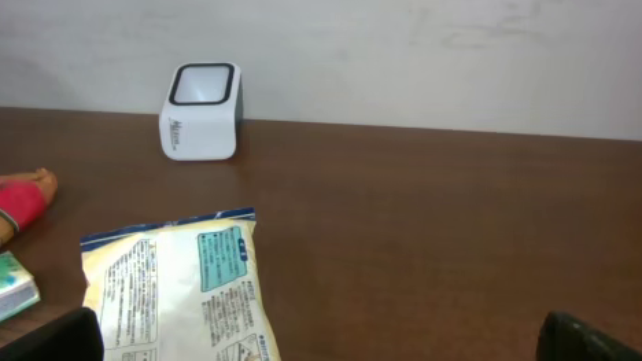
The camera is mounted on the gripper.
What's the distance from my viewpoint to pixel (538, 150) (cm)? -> 55.6
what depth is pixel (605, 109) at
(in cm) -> 56.4
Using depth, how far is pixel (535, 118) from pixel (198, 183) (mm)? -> 437
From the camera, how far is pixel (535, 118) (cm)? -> 58.5
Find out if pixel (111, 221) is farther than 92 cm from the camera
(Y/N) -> N
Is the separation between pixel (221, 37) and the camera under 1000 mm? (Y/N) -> Y
